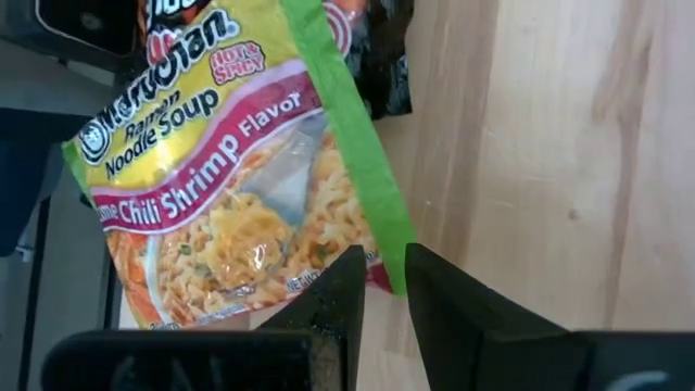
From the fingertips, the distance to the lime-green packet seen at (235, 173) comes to 56 millimeters.
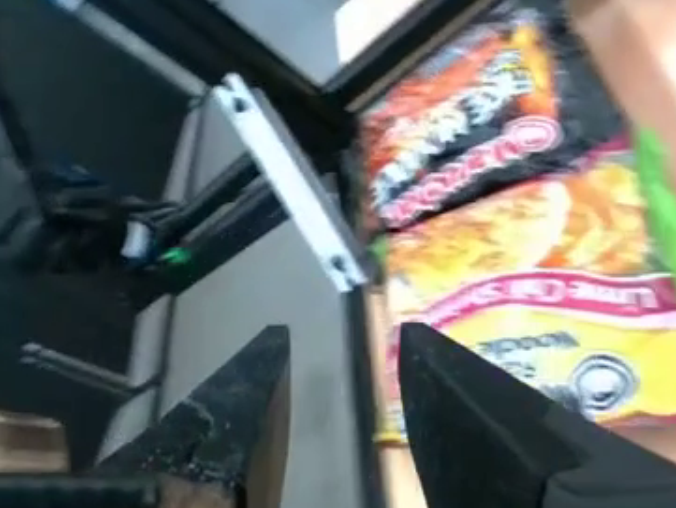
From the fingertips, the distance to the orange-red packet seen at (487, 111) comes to 230 millimeters.
